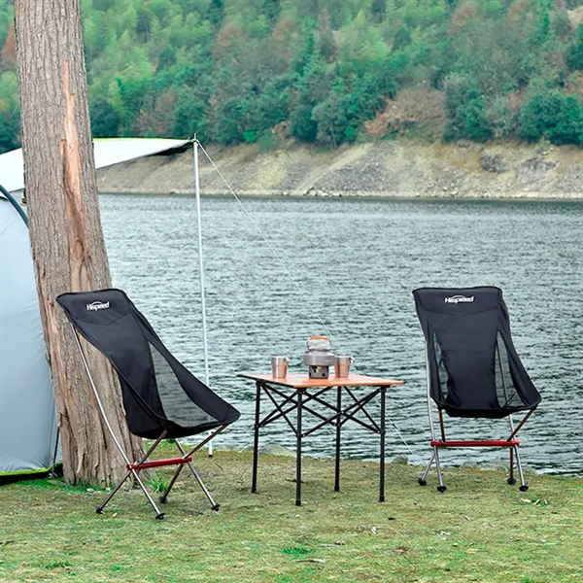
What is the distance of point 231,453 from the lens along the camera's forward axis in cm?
1483

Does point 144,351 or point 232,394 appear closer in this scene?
point 144,351

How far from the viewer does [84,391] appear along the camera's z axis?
440 inches

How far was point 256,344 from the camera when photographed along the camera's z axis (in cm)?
3536

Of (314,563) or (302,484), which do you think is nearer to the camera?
(314,563)

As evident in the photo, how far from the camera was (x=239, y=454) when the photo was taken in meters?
14.7

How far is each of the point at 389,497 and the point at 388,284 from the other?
4372 centimetres

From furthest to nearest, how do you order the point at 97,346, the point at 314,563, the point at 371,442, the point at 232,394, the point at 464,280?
1. the point at 464,280
2. the point at 232,394
3. the point at 371,442
4. the point at 97,346
5. the point at 314,563

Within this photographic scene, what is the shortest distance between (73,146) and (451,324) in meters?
2.17

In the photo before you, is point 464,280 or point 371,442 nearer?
point 371,442

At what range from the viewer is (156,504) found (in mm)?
10525

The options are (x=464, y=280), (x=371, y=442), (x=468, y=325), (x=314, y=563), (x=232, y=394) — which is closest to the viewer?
(x=314, y=563)

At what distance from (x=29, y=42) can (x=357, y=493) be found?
2705 millimetres

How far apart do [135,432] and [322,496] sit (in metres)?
1.25

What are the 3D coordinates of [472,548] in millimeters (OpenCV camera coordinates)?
(696, 987, 8861)

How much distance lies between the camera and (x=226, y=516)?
10.1 metres

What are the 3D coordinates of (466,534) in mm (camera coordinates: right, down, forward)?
(709, 984, 9332)

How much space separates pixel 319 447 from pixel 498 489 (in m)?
8.07

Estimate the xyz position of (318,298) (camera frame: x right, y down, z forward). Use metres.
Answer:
(0.57, 0.15, 48.84)

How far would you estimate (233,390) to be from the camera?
2644 centimetres

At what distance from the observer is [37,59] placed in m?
11.1

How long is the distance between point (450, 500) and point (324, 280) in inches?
1804

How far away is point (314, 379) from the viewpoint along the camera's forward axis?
1079cm
